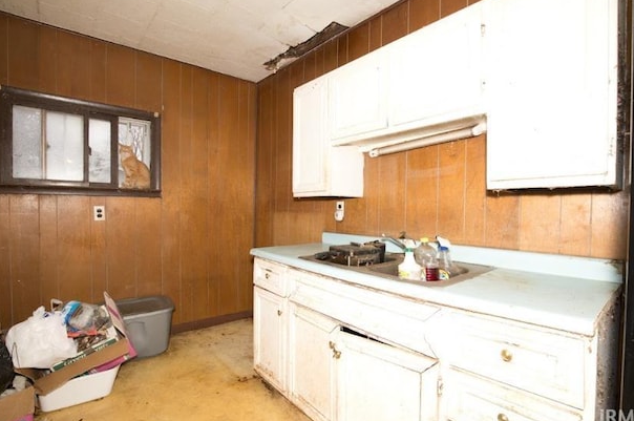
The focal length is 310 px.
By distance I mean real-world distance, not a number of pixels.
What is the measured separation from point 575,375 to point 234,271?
9.64ft

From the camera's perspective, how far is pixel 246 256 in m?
3.35

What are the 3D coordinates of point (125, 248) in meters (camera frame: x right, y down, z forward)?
(-1.65, 0.33, 2.69)

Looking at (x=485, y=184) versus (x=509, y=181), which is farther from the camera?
(x=485, y=184)

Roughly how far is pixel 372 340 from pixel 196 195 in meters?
2.32

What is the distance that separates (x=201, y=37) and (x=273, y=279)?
2043mm

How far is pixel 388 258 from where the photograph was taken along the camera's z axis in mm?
1844

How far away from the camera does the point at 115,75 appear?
8.62 ft

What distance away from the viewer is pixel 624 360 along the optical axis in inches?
35.0

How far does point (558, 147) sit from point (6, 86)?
3.33 meters

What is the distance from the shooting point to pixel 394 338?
1.24 metres

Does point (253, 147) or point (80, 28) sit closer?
point (80, 28)

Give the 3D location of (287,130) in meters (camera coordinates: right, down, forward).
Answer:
(-0.28, -0.77, 2.96)

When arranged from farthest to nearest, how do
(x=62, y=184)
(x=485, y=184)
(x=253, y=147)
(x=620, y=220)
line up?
(x=253, y=147)
(x=62, y=184)
(x=485, y=184)
(x=620, y=220)

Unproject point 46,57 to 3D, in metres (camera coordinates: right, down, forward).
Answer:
(-2.03, -1.15, 2.36)

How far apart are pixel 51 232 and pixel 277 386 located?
2.05 metres

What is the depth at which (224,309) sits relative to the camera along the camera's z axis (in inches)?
127

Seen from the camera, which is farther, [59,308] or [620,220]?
[59,308]

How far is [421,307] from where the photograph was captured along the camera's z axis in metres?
1.15

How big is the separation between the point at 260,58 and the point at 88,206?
194 cm

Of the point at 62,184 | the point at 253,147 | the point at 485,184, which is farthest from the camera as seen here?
the point at 253,147

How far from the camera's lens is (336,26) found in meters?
2.33

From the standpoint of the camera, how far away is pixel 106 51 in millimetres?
2583
